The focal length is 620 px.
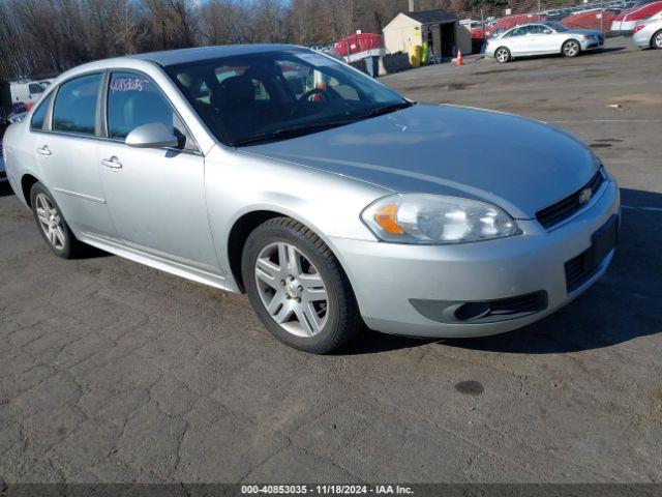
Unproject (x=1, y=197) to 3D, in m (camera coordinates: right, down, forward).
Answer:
(-4.68, -0.73, 8.88)

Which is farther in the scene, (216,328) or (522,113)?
(522,113)

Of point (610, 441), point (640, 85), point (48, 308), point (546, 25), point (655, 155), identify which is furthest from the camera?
point (546, 25)

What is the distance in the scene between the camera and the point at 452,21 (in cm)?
3625

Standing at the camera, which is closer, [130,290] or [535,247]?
[535,247]

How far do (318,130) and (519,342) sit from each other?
5.39 ft

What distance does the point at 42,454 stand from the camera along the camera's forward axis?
2789 mm

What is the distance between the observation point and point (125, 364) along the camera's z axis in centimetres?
349

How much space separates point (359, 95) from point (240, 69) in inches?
32.8

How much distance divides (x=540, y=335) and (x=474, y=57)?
3337 cm

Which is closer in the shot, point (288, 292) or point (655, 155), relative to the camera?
point (288, 292)

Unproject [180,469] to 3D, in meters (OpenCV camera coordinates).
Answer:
(-0.62, 0.92, 2.59)

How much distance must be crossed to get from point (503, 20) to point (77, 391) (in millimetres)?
44091

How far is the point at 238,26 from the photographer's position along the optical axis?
60750 millimetres

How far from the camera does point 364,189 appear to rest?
287 cm

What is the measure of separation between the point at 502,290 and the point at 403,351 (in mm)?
758

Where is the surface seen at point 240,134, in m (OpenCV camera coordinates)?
(-0.52, -0.66, 3.59)

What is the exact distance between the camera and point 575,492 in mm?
2217

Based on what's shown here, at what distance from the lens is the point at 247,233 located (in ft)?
11.4

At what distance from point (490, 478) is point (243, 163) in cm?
196

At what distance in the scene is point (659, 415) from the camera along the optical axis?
2.55 m

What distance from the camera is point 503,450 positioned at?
247cm

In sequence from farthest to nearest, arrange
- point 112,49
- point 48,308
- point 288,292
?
point 112,49 > point 48,308 > point 288,292
